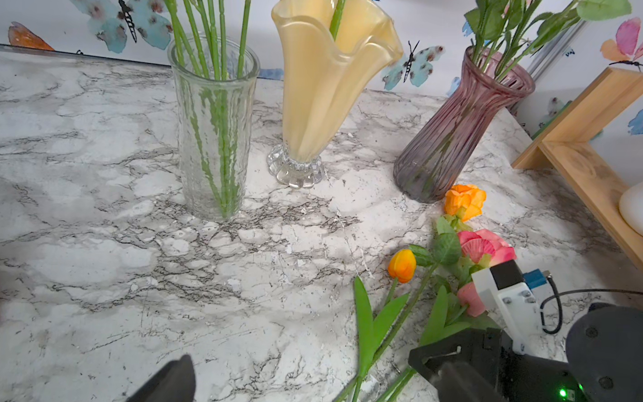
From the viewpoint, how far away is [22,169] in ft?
1.19

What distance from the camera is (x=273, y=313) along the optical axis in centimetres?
35.1

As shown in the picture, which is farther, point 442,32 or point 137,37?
point 442,32

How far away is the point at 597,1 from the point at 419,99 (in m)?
0.39

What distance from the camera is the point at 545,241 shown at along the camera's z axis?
1.828 feet

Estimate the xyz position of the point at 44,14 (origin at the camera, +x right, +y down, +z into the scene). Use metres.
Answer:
(-0.429, -0.270, 0.464)

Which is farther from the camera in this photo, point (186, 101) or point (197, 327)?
point (197, 327)

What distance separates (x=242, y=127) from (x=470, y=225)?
1.369 ft

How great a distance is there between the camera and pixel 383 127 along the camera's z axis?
622mm

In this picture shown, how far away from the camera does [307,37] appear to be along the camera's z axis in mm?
291

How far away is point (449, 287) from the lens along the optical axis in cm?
43.0

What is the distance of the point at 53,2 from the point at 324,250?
540 mm

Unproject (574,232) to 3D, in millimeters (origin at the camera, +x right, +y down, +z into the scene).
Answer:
(487, 58, 594)

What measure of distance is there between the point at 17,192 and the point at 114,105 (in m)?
0.17

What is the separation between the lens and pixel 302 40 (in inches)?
11.54

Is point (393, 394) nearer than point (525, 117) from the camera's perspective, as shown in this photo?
Yes

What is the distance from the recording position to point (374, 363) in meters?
0.35

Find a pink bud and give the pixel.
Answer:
[469,298]
